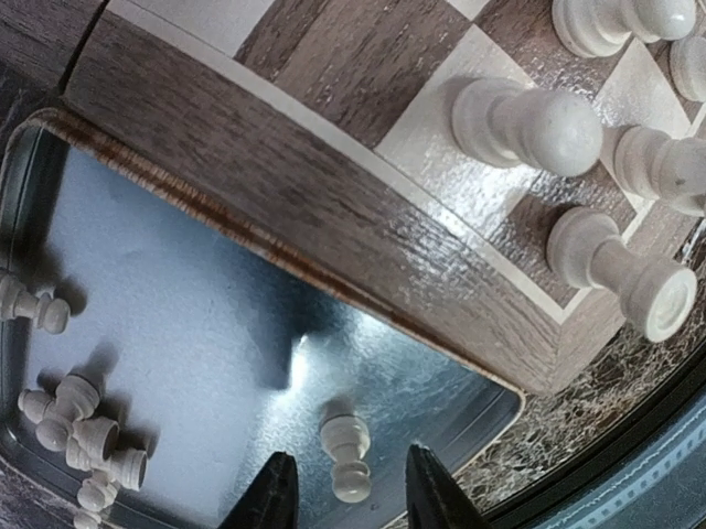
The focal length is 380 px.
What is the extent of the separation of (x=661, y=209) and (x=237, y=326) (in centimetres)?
11.9

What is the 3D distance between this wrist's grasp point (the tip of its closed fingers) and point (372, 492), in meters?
0.063

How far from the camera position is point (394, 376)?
0.114 metres

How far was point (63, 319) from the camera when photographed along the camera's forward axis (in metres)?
0.091

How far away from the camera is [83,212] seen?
0.087 meters

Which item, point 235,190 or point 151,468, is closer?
point 235,190

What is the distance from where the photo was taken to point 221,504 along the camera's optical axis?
0.458ft

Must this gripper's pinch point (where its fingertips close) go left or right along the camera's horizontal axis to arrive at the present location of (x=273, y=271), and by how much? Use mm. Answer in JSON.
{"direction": "left", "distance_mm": 21}

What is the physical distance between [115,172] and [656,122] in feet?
0.442

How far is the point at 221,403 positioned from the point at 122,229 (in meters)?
0.063

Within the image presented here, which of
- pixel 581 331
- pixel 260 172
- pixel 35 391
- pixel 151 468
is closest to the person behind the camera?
pixel 260 172

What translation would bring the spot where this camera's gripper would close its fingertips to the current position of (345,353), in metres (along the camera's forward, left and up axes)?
(0.016, 0.002, 0.029)

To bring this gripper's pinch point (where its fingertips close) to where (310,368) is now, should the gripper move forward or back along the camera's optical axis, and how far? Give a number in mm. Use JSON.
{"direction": "forward", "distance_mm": 18}

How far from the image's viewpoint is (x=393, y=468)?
0.133 metres

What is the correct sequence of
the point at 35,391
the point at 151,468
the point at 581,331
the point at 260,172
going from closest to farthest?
the point at 260,172
the point at 581,331
the point at 35,391
the point at 151,468

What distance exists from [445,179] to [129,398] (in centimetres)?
12.1

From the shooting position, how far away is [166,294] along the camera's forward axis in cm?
9.8

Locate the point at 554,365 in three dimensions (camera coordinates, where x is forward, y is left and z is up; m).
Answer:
(0.088, -0.056, -0.026)

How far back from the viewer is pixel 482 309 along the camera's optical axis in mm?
79

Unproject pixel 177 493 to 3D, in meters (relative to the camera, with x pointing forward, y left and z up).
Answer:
(0.136, 0.074, -0.101)

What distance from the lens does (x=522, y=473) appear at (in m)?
0.147

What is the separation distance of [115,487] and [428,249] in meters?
0.174

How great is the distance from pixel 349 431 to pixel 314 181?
8.4 centimetres

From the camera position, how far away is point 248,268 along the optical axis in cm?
9.6

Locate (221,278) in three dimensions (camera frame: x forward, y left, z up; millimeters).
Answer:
(97, 32, -3)

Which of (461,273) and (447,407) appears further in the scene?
(447,407)

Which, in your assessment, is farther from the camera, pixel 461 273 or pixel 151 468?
pixel 151 468
